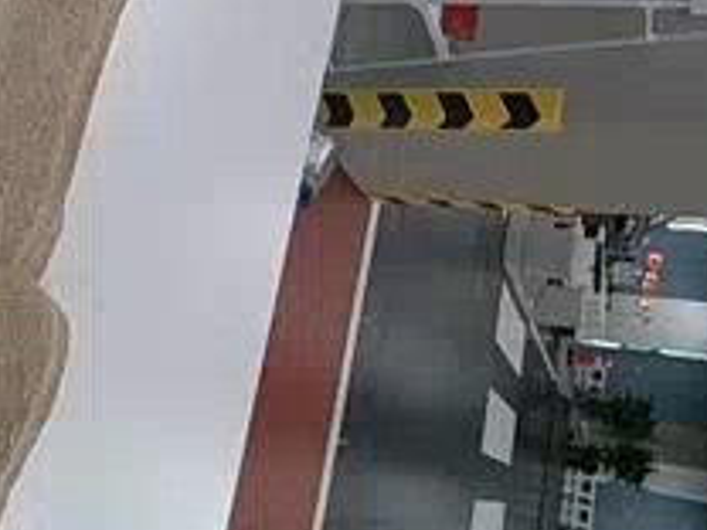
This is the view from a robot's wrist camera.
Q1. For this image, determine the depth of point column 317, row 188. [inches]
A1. 90.4

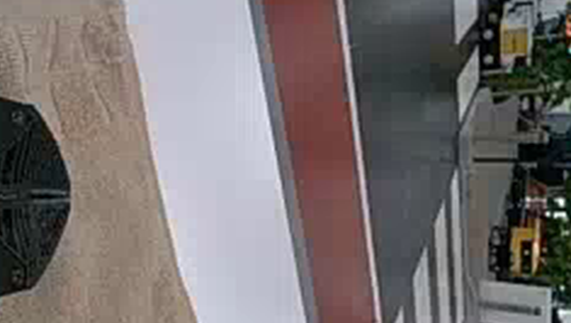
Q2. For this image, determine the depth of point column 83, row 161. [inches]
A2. 10.6

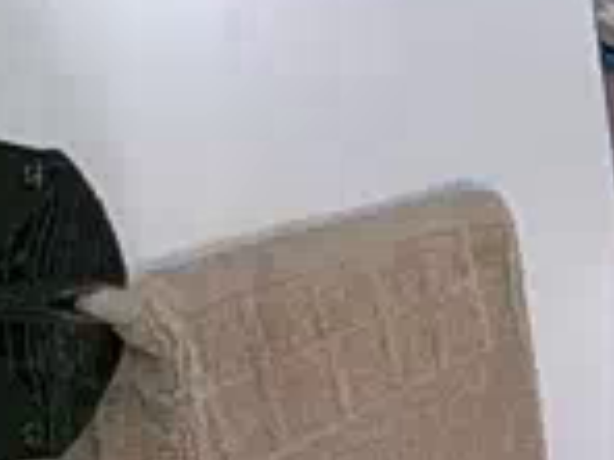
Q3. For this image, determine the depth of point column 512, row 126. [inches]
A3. 16.7

